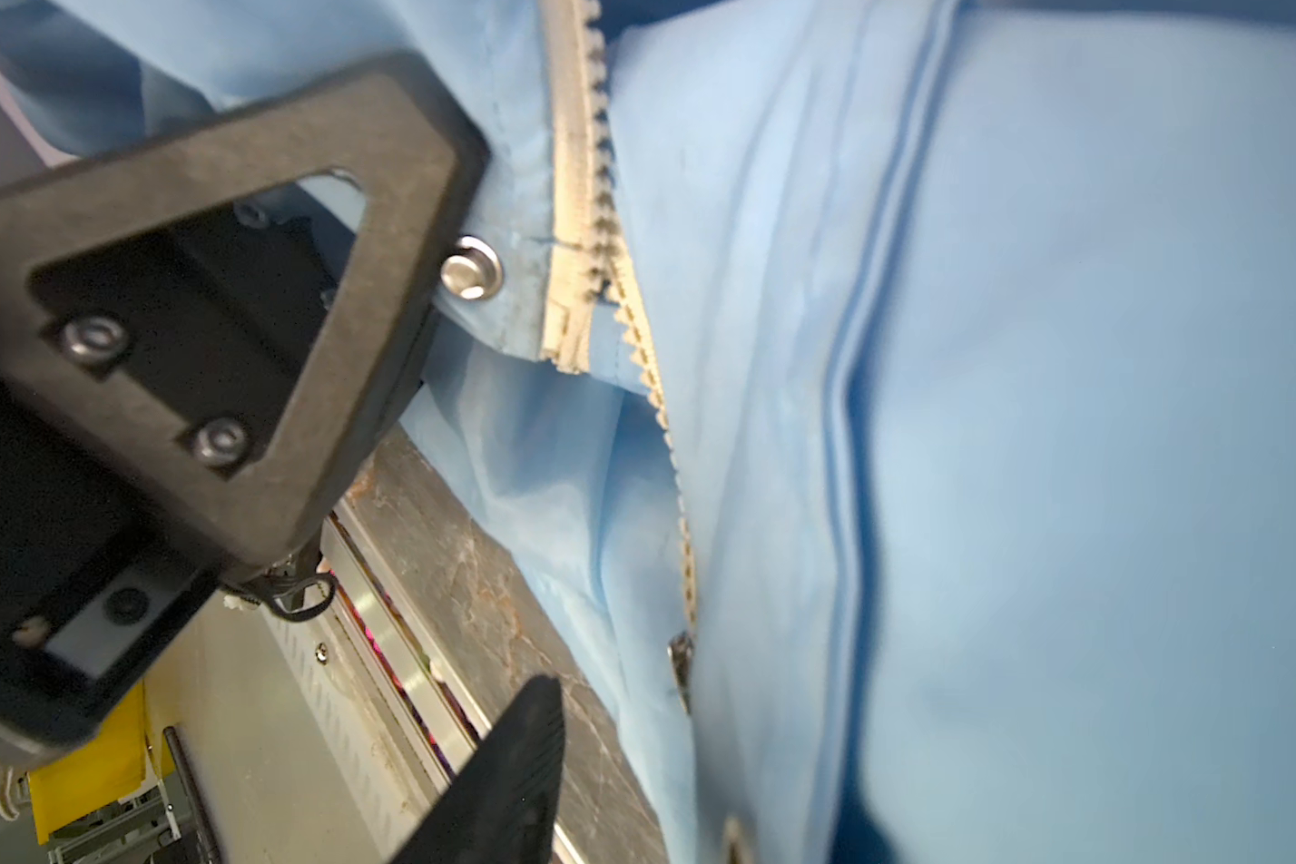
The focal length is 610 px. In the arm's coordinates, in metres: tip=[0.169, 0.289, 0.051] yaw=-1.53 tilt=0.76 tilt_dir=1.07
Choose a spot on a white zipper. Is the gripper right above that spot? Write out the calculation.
White zipper: pixel (576, 118)
Going straight down, the gripper lands at: (825, 603)
Error right in the picture: about -0.006 m
Error up in the picture: about 0.080 m
Picture right, in the arm's axes = (cos(yaw), sin(yaw)) = (cos(-1.53), sin(-1.53)) = (0.041, -0.999)
Picture up, in the arm's axes = (-sin(yaw), cos(yaw)) = (0.999, 0.041)
Move = error right * picture right + error up * picture up = -0.006 * (0.041, -0.999) + 0.080 * (0.999, 0.041) = (0.080, 0.009) m
Target = tip + move = (0.169, 0.289) + (0.080, 0.009) = (0.249, 0.298) m
Length of the move = sqrt(0.080^2 + 0.009^2) = 0.081 m
Lined up (within 0.02 m)? 0.081 >= 0.02, so no
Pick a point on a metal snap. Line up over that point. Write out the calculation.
Metal snap: pixel (469, 274)
Going straight down, the gripper lands at: (825, 603)
Error right in the picture: about -0.028 m
Error up in the picture: about 0.062 m
Picture right, in the arm's axes = (cos(yaw), sin(yaw)) = (cos(-1.53), sin(-1.53)) = (0.041, -0.999)
Picture up, in the arm's axes = (-sin(yaw), cos(yaw)) = (0.999, 0.041)
Move = error right * picture right + error up * picture up = -0.028 * (0.041, -0.999) + 0.062 * (0.999, 0.041) = (0.061, 0.031) m
Target = tip + move = (0.169, 0.289) + (0.061, 0.031) = (0.230, 0.320) m
Length of the move = sqrt(0.061^2 + 0.031^2) = 0.068 m
Lined up to begin with (within 0.02 m)? 0.068 >= 0.02, so no
